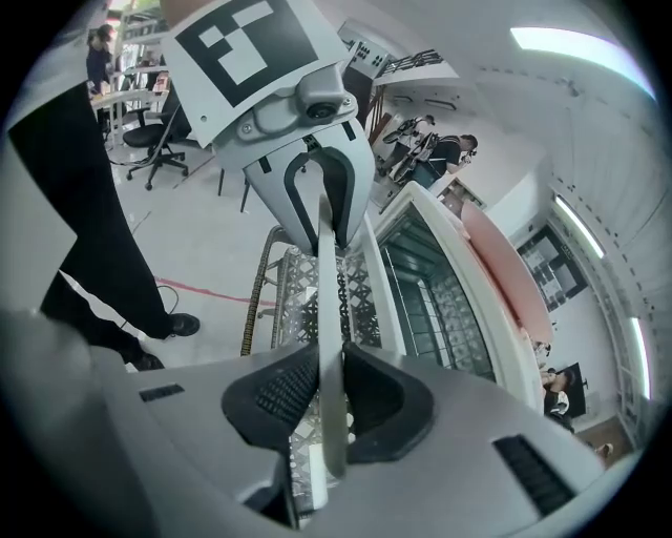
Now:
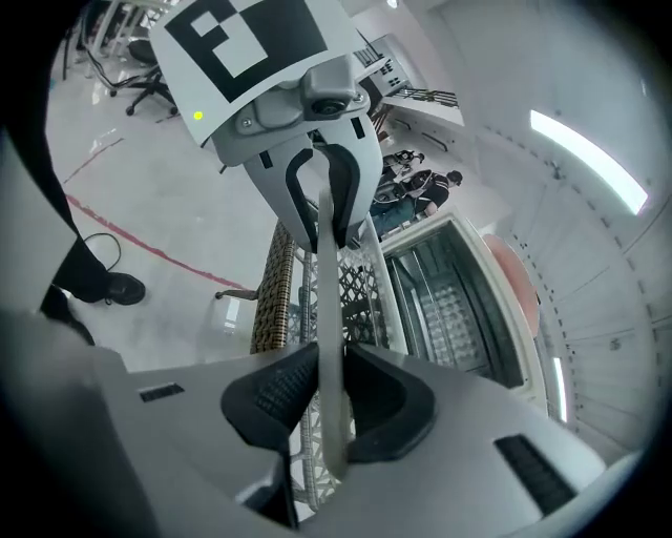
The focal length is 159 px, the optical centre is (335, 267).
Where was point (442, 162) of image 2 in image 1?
[455, 122]
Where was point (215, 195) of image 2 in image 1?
[241, 233]
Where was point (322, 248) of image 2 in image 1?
moved
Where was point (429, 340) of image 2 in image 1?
[443, 337]
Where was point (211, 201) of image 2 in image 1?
[239, 238]
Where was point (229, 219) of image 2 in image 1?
[257, 249]
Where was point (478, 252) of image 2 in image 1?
[438, 235]
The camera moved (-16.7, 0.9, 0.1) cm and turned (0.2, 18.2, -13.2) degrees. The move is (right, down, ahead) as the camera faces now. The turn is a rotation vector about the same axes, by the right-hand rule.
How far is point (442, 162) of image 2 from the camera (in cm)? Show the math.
Match in image 1: (455, 122)
Lens distortion: too large to triangulate
Depth ≈ 310.8 cm
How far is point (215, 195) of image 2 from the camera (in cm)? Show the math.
Match in image 1: (241, 233)
Lens distortion: too large to triangulate
Depth ≈ 81.7 cm
